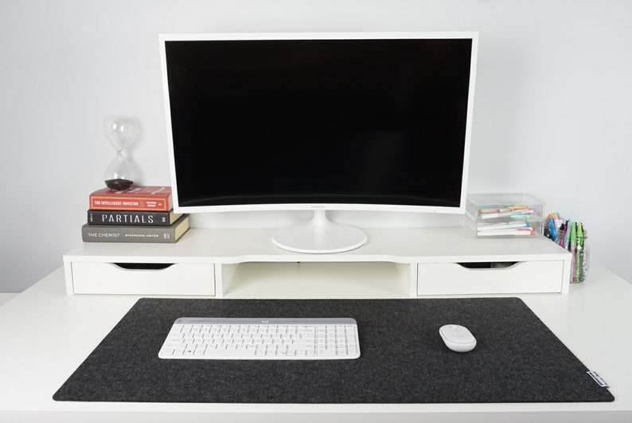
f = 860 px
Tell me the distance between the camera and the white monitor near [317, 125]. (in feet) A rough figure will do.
6 feet

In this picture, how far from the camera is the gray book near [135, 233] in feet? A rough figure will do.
7 feet

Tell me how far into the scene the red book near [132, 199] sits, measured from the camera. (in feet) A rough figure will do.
7 feet

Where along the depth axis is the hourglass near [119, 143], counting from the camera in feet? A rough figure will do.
7 feet

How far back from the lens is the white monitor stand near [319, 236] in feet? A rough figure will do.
7 feet

